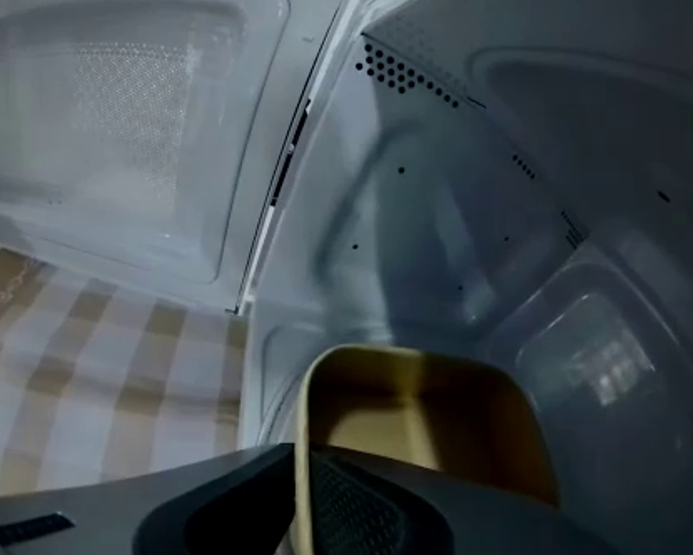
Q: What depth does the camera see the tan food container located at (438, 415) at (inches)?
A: ~5.7in
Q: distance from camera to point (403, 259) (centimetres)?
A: ~21.3cm
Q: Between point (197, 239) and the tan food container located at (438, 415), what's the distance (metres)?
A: ~0.203m
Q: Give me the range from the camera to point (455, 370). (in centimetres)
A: ~14.4cm
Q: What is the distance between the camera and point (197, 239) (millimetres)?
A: ~161mm
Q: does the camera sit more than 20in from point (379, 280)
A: nope
